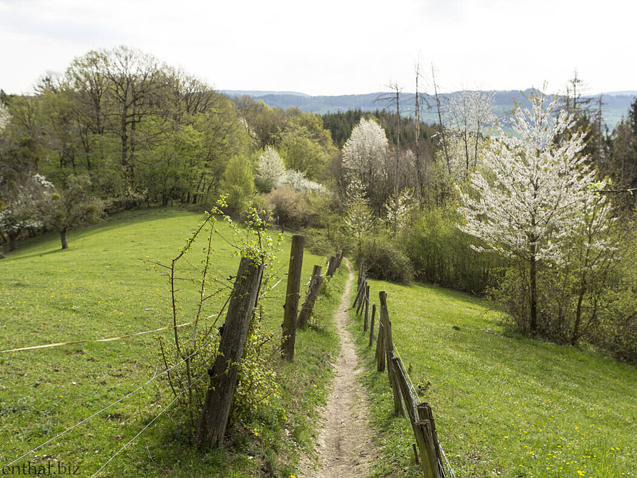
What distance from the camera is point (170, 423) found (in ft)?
19.8

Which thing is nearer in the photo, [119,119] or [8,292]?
[8,292]

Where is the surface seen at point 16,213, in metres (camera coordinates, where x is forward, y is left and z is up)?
(39.32, 27.91, 2.39)

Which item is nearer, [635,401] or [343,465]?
[343,465]

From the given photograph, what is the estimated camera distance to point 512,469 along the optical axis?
6.71 m

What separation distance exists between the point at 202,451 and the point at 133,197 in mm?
49208

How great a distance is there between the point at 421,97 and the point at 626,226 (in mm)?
23886

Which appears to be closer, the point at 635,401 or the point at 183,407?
the point at 183,407

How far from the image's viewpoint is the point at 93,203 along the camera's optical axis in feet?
133

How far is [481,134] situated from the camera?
43394mm

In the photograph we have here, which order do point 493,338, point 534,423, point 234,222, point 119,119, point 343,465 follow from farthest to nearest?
point 119,119
point 493,338
point 534,423
point 343,465
point 234,222

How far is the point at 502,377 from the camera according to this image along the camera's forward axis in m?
12.1

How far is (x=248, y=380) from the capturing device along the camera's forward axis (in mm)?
5911

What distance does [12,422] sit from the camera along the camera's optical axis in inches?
231

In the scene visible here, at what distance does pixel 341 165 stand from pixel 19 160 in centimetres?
4044

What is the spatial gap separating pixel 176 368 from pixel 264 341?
1.28 metres

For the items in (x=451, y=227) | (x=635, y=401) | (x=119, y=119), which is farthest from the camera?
(x=119, y=119)

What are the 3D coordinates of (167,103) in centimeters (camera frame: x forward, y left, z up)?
(5322, 1893, 1702)

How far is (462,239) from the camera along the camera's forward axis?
106 feet

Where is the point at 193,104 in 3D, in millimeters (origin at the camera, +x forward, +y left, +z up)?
(59771, 17598, 19035)

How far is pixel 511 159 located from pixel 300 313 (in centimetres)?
1241

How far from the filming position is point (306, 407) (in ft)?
28.9

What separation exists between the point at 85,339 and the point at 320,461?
607 cm
